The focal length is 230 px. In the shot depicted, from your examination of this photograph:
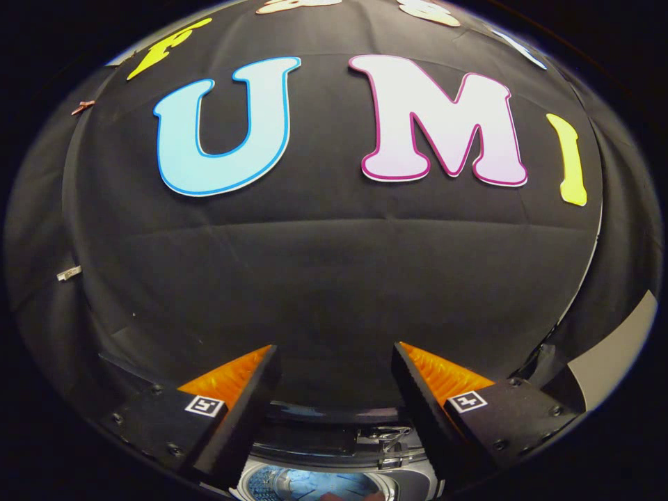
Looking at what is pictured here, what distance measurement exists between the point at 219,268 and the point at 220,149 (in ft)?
0.83

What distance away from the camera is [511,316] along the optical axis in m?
0.41

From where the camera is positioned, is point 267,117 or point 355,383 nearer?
point 267,117

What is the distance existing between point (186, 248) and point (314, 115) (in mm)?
365

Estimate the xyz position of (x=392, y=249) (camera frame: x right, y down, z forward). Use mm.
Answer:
(98, -3, 374)

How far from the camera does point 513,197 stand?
329 mm

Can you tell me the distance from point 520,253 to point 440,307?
0.23 metres

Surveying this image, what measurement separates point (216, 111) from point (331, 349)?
0.60 metres

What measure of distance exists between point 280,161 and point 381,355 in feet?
1.62

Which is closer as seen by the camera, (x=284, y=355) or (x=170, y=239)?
(x=170, y=239)

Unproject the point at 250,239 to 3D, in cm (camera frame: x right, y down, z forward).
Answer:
(-14.3, -2.2, 37.5)

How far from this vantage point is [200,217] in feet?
1.19

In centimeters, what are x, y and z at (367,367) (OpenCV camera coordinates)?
(7.9, 32.2, 47.5)

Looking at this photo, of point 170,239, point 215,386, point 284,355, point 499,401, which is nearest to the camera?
point 499,401

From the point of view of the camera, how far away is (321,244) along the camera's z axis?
37.5 cm

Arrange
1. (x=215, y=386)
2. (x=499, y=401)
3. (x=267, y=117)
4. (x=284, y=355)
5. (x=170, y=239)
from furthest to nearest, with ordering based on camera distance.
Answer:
(x=284, y=355) → (x=170, y=239) → (x=267, y=117) → (x=215, y=386) → (x=499, y=401)

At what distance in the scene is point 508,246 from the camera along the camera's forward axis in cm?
36.1

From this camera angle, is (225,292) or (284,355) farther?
(284,355)

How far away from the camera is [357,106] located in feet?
0.98

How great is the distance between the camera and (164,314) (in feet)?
1.47

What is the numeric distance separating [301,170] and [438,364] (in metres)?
0.34

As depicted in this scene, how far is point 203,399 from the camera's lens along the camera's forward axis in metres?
0.06

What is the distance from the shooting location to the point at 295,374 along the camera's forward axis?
19.41 inches
